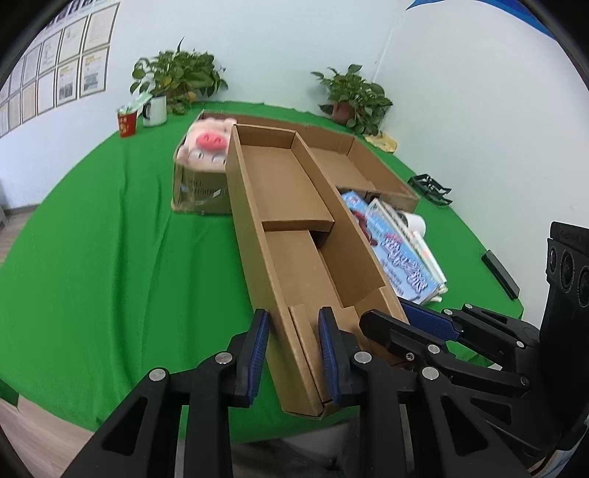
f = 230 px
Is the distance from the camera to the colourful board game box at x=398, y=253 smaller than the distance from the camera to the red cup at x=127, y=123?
yes

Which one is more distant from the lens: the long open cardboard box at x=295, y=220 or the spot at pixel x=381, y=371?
the long open cardboard box at x=295, y=220

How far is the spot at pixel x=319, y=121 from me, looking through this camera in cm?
103.3 cm

